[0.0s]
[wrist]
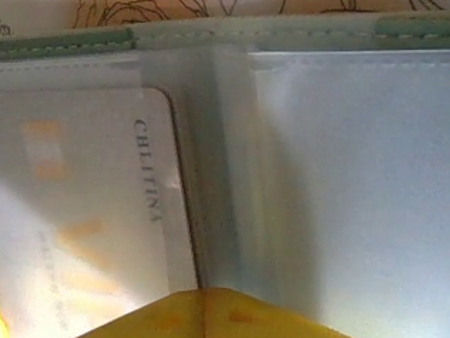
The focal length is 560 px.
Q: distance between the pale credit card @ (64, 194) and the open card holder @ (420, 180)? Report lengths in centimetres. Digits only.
6.2
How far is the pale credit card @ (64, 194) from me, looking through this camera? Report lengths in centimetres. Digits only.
10.3
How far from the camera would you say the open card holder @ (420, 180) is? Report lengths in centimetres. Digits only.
7.3
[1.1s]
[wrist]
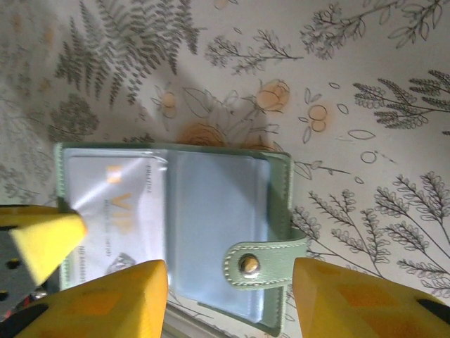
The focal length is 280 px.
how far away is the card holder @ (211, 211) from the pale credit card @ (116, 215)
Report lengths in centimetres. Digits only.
6.5
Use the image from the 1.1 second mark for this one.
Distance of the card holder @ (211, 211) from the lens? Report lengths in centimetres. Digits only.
16.2
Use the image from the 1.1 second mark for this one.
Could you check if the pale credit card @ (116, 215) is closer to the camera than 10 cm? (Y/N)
N
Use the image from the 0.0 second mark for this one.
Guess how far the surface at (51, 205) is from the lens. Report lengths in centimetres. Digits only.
10.6
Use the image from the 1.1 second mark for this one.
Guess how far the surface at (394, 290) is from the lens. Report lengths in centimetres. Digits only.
6.8
